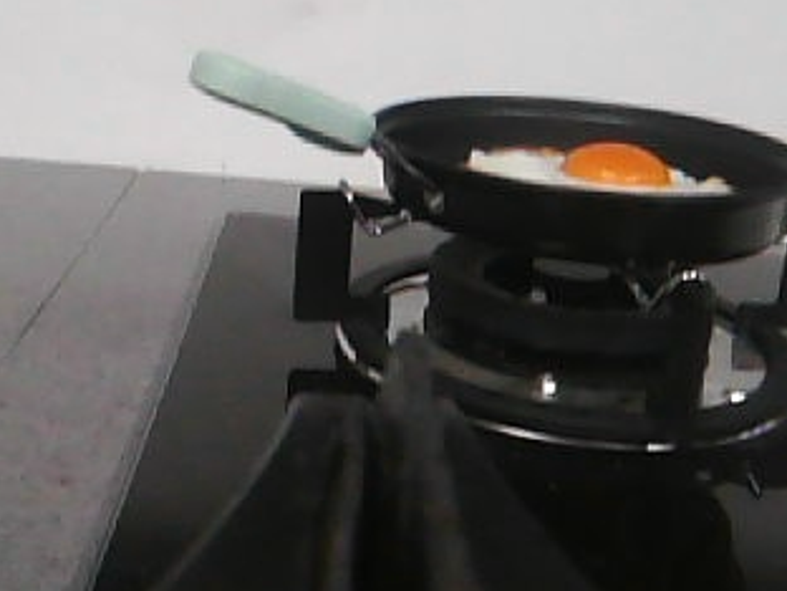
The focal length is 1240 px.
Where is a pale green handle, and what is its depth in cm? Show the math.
Pixel: (319, 117)
Edge pixels: (192, 64), (372, 138)
Apparent size = √((372 − 192)² + (138 − 64)²) = 195 px
Physical size ≈ 6.4 cm
Distance from the camera = focal length × physical size / apparent size = 1240 × 6.4 / 195 = 40.7 cm
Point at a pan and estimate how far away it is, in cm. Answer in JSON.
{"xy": [525, 119], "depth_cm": 53.5}
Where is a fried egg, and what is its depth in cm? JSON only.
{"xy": [594, 167], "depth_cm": 46.9}
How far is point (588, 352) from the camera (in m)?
0.43
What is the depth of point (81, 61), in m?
0.72
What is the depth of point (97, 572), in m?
0.32
